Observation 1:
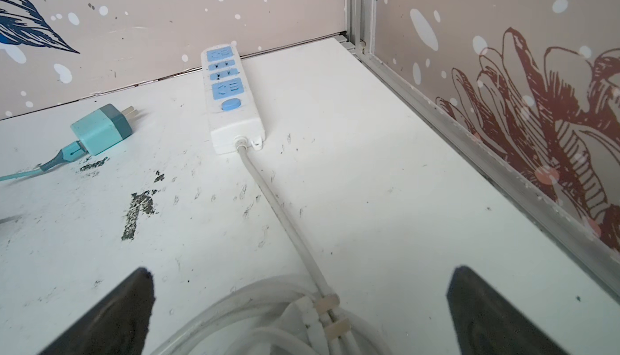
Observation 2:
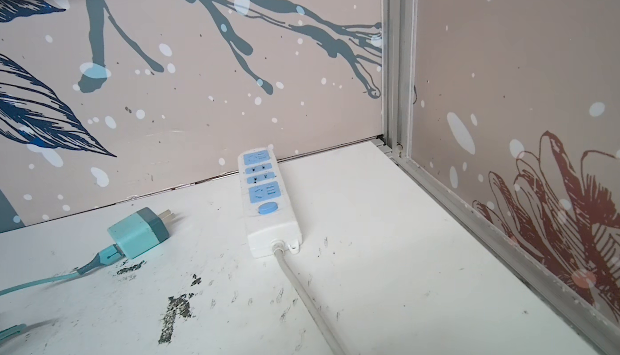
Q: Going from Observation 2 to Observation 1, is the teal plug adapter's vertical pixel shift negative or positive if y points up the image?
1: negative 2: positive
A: 2
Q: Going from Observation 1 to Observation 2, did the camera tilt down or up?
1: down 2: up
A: 2
